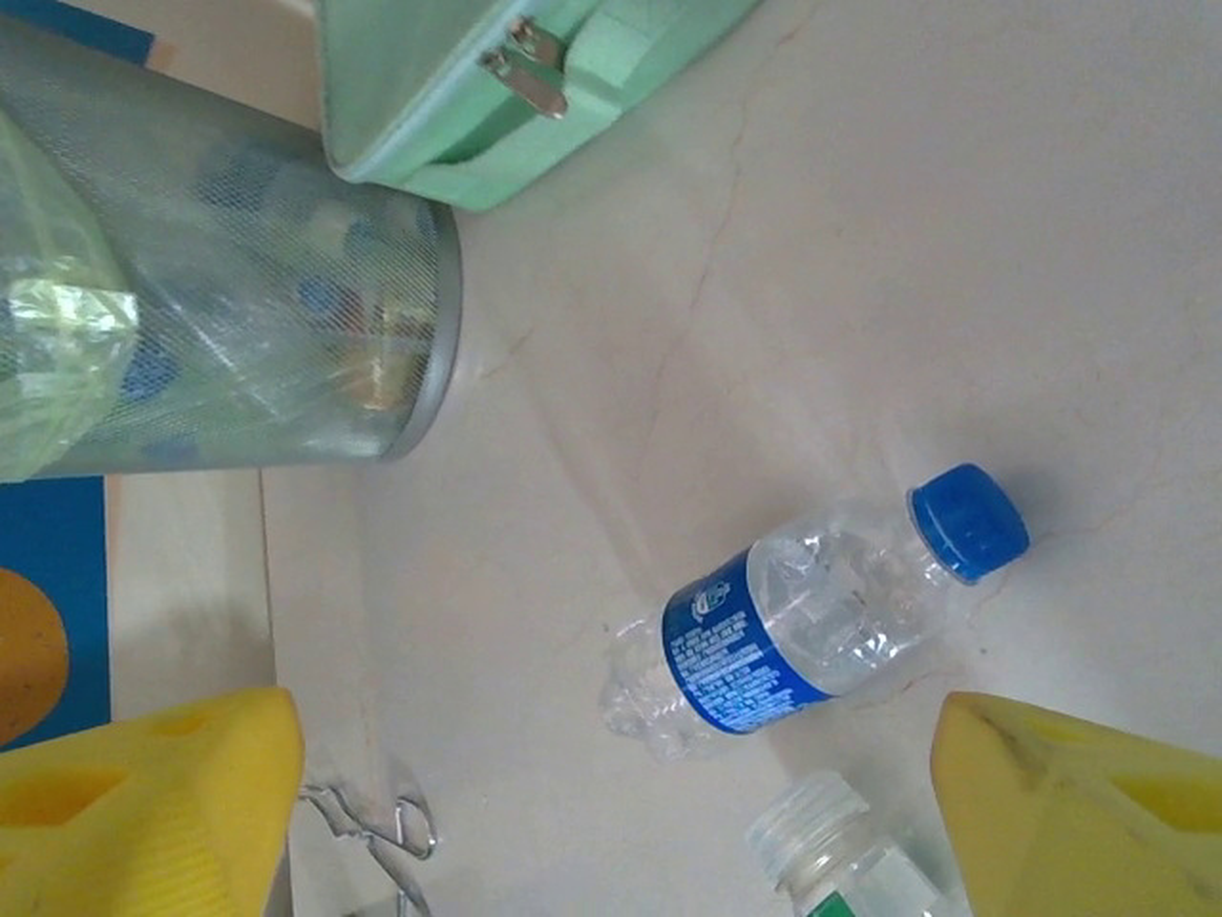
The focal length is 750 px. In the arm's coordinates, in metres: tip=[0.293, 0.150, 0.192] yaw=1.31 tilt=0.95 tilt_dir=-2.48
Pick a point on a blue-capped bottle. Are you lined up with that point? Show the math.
Blue-capped bottle: pixel (846, 587)
Where the gripper would land if lowered straight down: (1080, 597)
Offset right in the image ≈ -0.047 m
Offset up in the image ≈ 0.002 m
Image right, in the arm's axes = (cos(yaw), sin(yaw)) = (cos(1.31), sin(1.31)) = (0.258, 0.966)
Image up, in the arm's axes = (-sin(yaw), cos(yaw)) = (-0.966, 0.258)
Move = offset right × image right + offset up × image up = -0.047 × (0.258, 0.966) + 0.002 × (-0.966, 0.258) = (-0.014, -0.045) m
Goal = tip + move = (0.293, 0.150) + (-0.014, -0.045) = (0.279, 0.105) m
Length of the move = √((-0.014)² + (-0.045)²) = 0.047 m
Lined up (within 0.02 m)? 0.047 ≥ 0.02, so no
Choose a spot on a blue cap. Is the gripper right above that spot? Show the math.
Blue cap: pixel (969, 524)
Where the gripper would land if lowered straight down: (1080, 597)
Offset right in the image ≈ -0.017 m
Offset up in the image ≈ 0.020 m
Image right, in the arm's axes = (cos(yaw), sin(yaw)) = (cos(1.31), sin(1.31)) = (0.258, 0.966)
Image up, in the arm's axes = (-sin(yaw), cos(yaw)) = (-0.966, 0.258)
Move = offset right × image right + offset up × image up = -0.017 × (0.258, 0.966) + 0.020 × (-0.966, 0.258) = (-0.024, -0.011) m
Goal = tip + move = (0.293, 0.150) + (-0.024, -0.011) = (0.269, 0.139) m
Length of the move = √((-0.024)² + (-0.011)²) = 0.026 m
Lined up (within 0.02 m)? 0.026 ≥ 0.02, so no
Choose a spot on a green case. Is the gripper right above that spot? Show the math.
Green case: pixel (455, 100)
Where the gripper would land if lowered straight down: (1080, 597)
Offset right in the image ≈ -0.212 m
Offset up in the image ≈ 0.199 m
Image right, in the arm's axes = (cos(yaw), sin(yaw)) = (cos(1.31), sin(1.31)) = (0.258, 0.966)
Image up, in the arm's axes = (-sin(yaw), cos(yaw)) = (-0.966, 0.258)
Move = offset right × image right + offset up × image up = -0.212 × (0.258, 0.966) + 0.199 × (-0.966, 0.258) = (-0.247, -0.153) m
Goal = tip + move = (0.293, 0.150) + (-0.247, -0.153) = (0.046, -0.003) m
Length of the move = √((-0.247)² + (-0.153)²) = 0.291 m
Lined up (within 0.02 m)? 0.291 ≥ 0.02, so no
